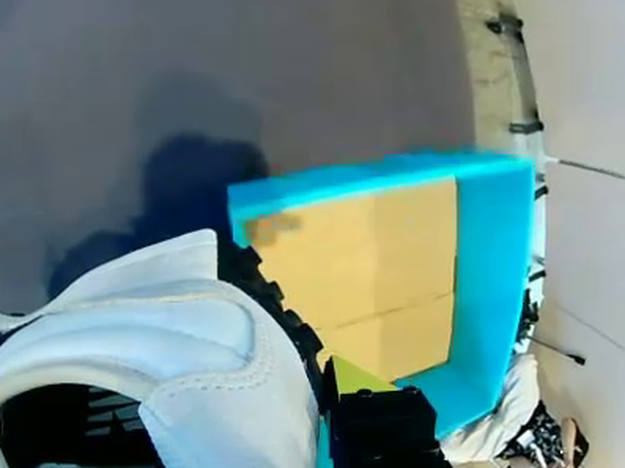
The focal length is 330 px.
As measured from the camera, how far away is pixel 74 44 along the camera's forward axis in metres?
0.26

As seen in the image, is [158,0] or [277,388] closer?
[277,388]

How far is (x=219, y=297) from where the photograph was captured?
9.5cm

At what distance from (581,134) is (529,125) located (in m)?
0.28

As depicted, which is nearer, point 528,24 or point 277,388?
point 277,388

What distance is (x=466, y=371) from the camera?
18.40 inches

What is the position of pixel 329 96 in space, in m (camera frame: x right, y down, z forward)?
(0.020, -0.155, 0.354)

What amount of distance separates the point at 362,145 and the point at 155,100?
0.24 m

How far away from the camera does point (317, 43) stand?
1.086 feet

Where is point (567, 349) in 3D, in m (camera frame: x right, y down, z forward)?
(1.460, 0.650, 1.395)

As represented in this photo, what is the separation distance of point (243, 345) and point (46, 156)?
37.1cm

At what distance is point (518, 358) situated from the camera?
4.114 ft

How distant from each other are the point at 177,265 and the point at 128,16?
1.092 feet

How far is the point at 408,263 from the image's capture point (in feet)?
1.44

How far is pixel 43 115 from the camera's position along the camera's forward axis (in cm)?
27.0

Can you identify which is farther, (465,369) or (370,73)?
(465,369)

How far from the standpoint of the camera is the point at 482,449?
48.64 inches

